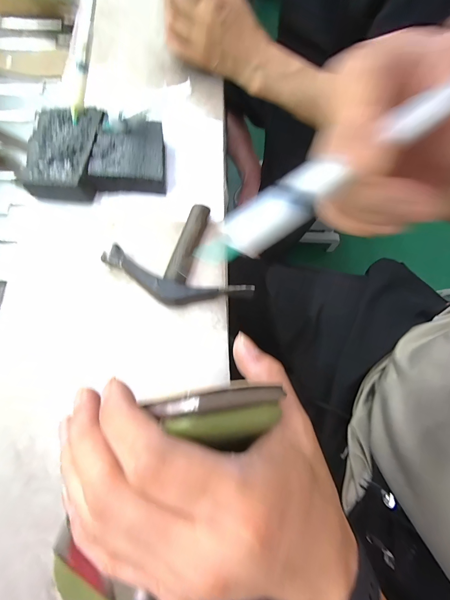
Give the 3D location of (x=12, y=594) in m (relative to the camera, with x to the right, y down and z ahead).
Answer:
(-0.174, 0.241, 0.217)

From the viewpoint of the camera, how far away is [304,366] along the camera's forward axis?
1.354 feet

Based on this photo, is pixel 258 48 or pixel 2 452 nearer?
pixel 2 452

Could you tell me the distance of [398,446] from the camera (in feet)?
0.850

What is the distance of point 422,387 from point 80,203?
45.2cm

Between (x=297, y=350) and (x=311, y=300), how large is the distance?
0.270 feet

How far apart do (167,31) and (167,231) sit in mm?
291

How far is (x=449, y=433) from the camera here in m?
0.217

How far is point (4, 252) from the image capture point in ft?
1.244

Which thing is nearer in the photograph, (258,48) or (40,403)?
(40,403)

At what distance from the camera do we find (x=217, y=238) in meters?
0.332

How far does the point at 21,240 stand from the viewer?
0.382 meters

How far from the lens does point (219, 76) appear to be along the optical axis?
1.346 ft

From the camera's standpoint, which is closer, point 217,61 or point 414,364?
point 414,364

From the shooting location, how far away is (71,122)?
1.126 ft

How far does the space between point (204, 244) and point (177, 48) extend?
307mm

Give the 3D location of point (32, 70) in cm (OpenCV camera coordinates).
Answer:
(-35.7, -42.6, 49.1)

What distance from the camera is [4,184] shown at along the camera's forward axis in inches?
16.30

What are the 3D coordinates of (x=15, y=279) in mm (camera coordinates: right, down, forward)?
(-288, -28, 365)

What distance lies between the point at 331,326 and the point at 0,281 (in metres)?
0.477

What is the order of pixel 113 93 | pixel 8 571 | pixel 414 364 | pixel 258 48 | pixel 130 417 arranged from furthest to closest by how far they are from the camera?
pixel 113 93, pixel 258 48, pixel 414 364, pixel 8 571, pixel 130 417

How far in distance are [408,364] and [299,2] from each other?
610 millimetres

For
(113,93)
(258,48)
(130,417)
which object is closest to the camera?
(130,417)
